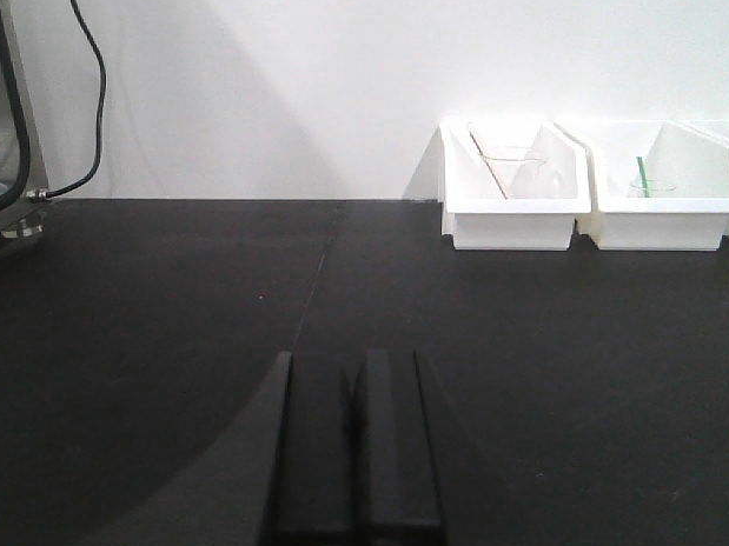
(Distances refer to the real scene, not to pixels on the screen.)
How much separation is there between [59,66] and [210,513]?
0.94 meters

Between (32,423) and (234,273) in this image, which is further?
(234,273)

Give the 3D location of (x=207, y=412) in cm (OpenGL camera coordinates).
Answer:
(-11.1, -9.9, -41.7)

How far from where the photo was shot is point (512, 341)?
49.7 centimetres

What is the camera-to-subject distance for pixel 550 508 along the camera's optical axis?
0.33 meters

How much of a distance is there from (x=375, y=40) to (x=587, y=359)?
53.1cm

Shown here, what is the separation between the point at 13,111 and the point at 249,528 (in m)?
0.80

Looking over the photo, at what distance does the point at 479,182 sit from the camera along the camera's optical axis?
27.78 inches

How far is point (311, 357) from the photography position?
0.48 m

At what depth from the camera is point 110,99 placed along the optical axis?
850 millimetres

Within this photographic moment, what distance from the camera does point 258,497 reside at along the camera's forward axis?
71 millimetres

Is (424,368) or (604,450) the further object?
(604,450)

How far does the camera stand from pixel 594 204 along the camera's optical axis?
0.66 metres

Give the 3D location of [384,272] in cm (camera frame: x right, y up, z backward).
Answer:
(2.2, 0.1, -63.3)

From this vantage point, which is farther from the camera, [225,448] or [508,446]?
[508,446]

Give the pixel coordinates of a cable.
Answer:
(103,90)

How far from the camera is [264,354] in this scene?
487mm

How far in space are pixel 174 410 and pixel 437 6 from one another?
2.040ft
